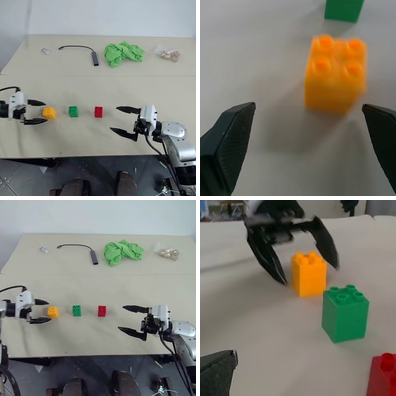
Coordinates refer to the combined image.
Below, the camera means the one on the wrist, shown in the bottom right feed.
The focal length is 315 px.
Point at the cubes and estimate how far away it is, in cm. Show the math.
Pixel: (345, 313)
Edges: (343, 341), (347, 285)
Apparent size = sqrt((347 - 343)**2 + (341 - 285)**2) = 56 px
Real size ~ 5.0 cm
Distance from the camera = focal length * real size / apparent size = 315 * 5.0 / 56 = 28.1 cm
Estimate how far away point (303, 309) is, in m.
0.330
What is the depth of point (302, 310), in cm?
32.8
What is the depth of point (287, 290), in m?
0.364
